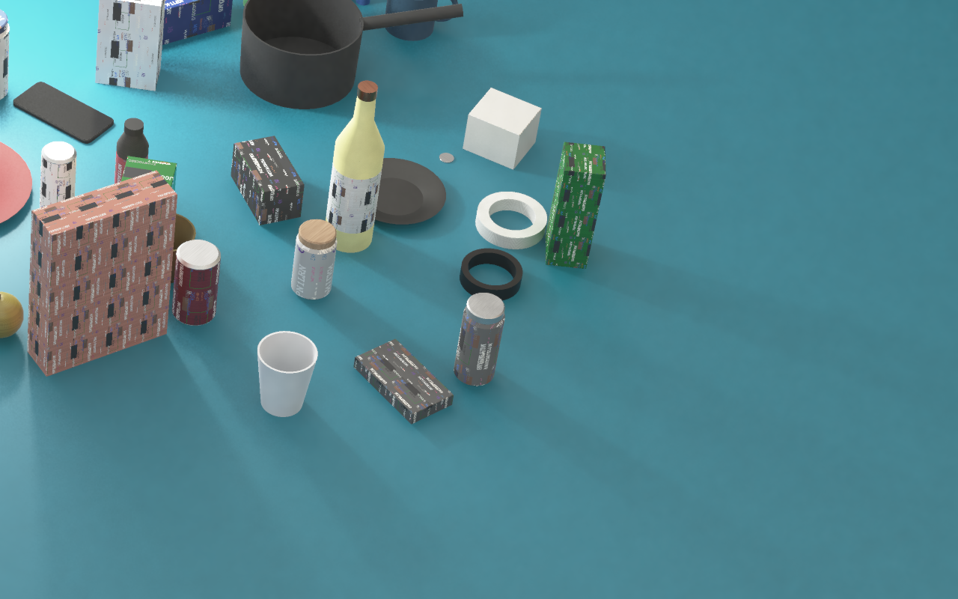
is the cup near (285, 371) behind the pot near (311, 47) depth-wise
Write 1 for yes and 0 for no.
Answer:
0
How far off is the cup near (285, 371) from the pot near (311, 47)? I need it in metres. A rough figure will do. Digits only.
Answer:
0.9
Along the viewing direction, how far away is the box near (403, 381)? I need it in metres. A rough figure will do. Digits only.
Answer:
4.1
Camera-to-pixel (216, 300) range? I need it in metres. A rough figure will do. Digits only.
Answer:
4.2
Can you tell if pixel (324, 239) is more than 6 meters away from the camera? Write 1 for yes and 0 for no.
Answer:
0
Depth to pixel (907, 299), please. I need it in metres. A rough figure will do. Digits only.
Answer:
4.4
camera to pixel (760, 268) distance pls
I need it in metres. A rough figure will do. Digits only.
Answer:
4.4
